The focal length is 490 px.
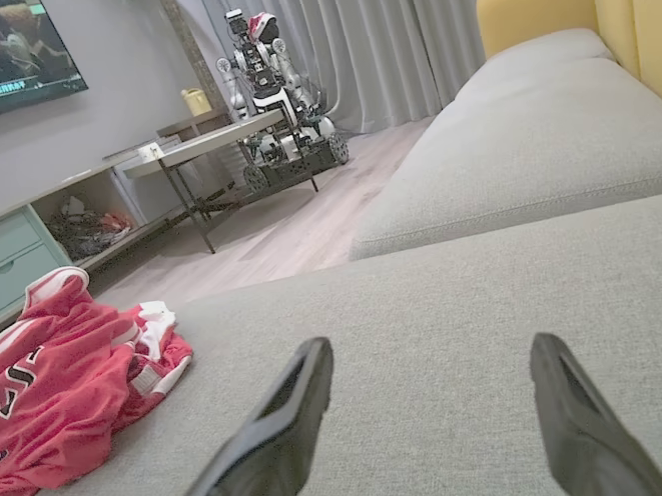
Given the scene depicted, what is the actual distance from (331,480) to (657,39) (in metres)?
1.177

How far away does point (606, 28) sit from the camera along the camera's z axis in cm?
196.7

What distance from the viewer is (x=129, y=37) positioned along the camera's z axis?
3483 millimetres

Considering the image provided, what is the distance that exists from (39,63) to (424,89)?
7.839ft

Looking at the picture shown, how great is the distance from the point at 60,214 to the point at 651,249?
9.413 feet

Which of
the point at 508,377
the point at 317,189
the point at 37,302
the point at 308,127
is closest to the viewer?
the point at 508,377

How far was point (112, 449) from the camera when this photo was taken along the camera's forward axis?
0.404m

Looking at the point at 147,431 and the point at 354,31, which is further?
the point at 354,31

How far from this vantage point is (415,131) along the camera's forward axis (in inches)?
138.03

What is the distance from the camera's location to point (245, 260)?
84.08 inches

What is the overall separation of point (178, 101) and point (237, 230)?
1460mm

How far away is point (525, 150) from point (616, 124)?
0.485 ft

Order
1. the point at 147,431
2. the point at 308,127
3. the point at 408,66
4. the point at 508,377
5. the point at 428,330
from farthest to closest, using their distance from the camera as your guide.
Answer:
1. the point at 408,66
2. the point at 308,127
3. the point at 147,431
4. the point at 428,330
5. the point at 508,377

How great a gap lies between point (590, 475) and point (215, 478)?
5.7cm

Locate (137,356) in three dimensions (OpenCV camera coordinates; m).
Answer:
(-0.167, 0.097, 0.461)

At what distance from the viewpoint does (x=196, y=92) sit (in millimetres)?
3393

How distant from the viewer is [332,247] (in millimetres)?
1896

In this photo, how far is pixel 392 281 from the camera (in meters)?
0.469

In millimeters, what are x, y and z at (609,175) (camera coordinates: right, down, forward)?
(361, -98, 610)

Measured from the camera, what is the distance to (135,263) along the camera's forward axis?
2.865m

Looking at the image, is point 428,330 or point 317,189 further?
point 317,189

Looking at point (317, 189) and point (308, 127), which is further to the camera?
point (308, 127)

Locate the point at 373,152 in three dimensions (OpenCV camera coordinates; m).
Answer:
(0.282, -0.619, 3.338)
